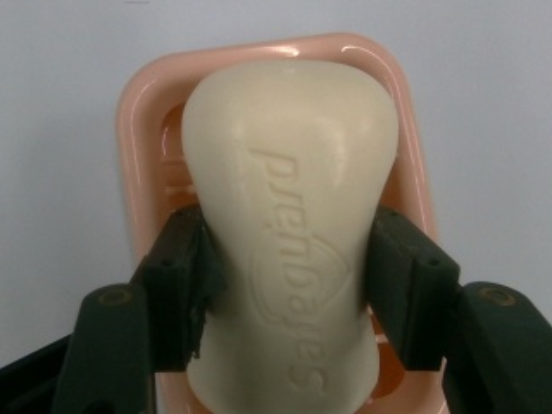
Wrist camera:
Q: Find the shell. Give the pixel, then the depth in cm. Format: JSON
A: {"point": null, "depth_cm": null}
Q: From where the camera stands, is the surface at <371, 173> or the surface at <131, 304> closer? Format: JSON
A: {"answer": "surface at <131, 304>"}
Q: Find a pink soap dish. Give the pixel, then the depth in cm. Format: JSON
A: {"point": [135, 130], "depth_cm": 10.5}
